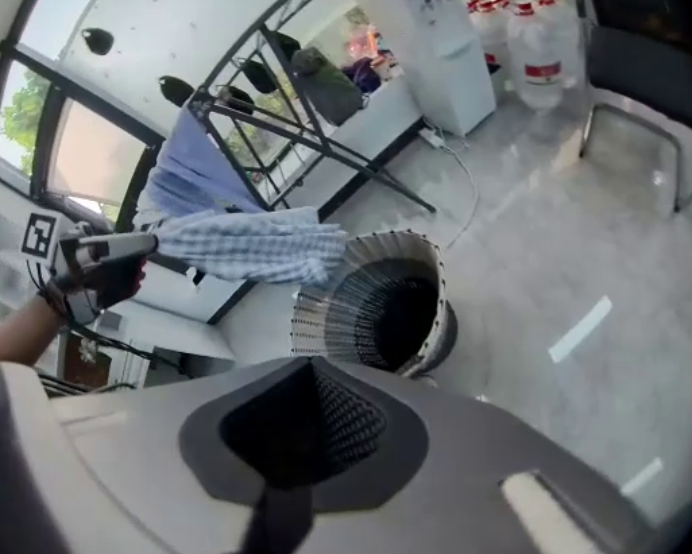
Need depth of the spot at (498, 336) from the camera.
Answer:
About 59.4 centimeters.
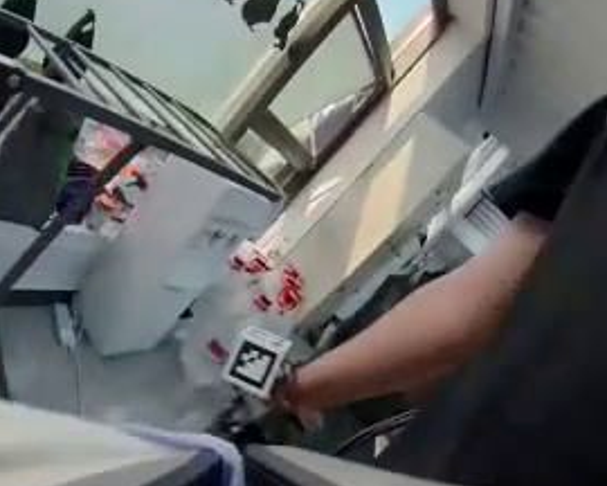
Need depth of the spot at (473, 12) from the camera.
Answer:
About 206.4 centimeters.
